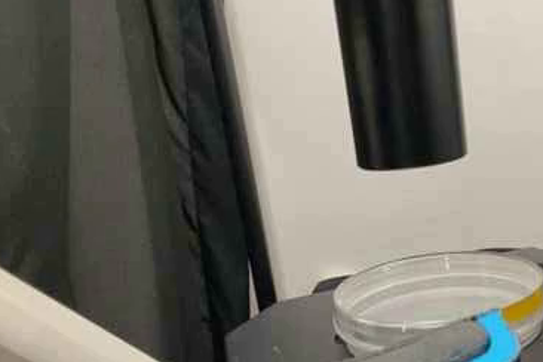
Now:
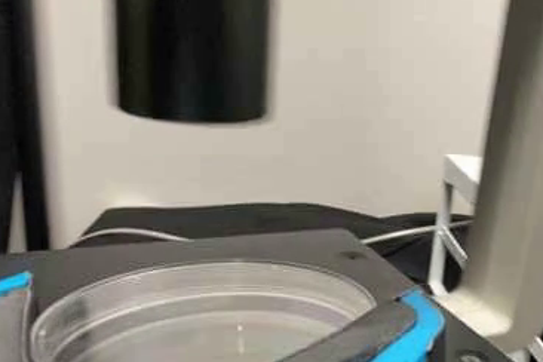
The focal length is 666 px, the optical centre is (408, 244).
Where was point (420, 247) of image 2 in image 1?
out of view
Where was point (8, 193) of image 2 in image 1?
[244, 281]
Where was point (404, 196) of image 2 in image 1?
out of view
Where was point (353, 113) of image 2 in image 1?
[521, 157]
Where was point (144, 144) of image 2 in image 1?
[343, 221]
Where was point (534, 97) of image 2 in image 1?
out of view
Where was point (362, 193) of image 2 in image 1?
[542, 230]
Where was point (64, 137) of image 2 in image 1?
[279, 227]
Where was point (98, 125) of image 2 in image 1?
[304, 212]
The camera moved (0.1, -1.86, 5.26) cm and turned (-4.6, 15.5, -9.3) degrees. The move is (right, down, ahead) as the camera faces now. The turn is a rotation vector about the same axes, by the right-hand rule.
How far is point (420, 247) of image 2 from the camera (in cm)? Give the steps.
Same point in image 1: out of view, so can't triangulate
Depth ≈ 100.3 cm
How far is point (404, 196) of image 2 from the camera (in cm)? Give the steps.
Same point in image 1: out of view, so can't triangulate
Depth ≈ 111.9 cm
